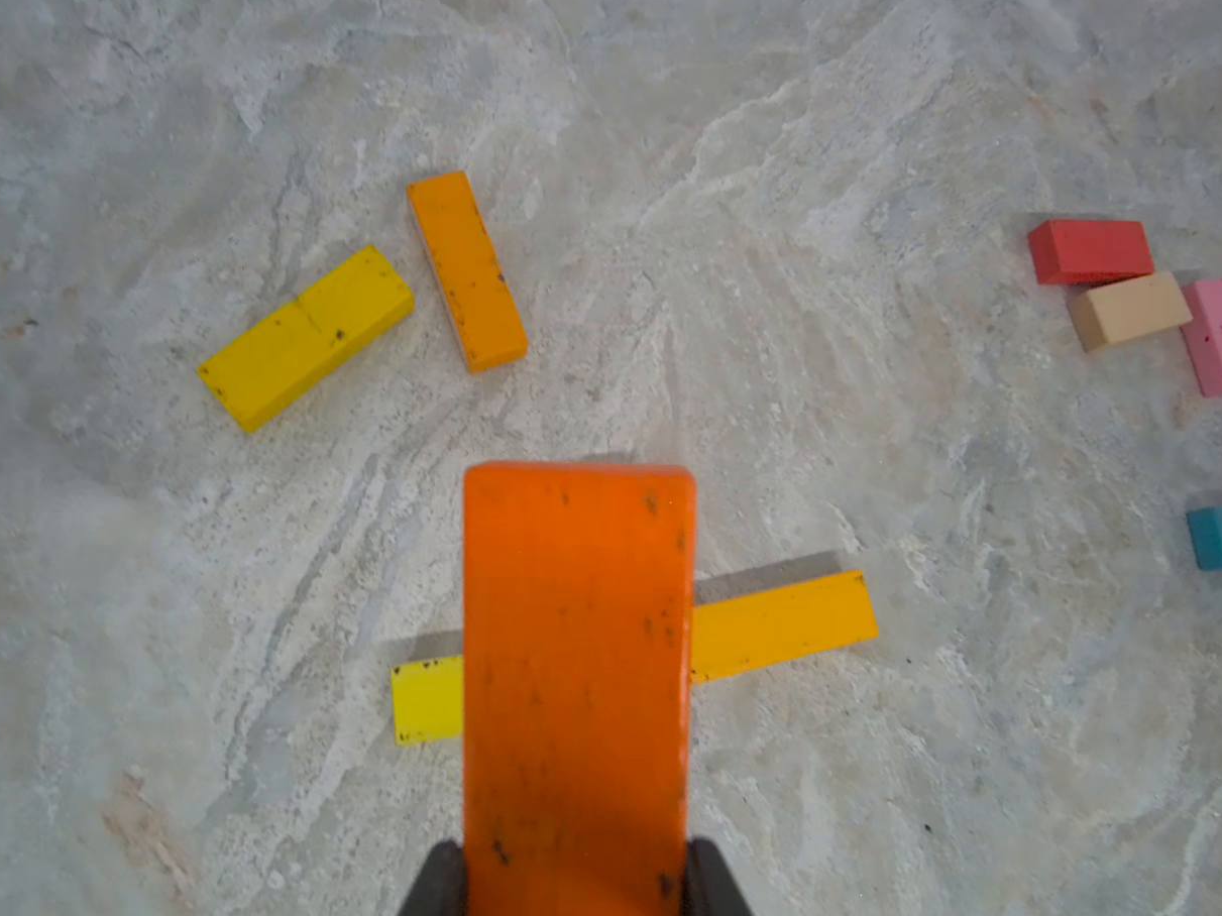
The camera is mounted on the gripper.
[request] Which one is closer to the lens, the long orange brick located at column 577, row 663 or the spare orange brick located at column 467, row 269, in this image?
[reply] the long orange brick
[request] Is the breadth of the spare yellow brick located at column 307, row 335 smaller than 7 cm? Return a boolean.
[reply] true
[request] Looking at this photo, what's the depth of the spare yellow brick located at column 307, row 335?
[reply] 11.3 in
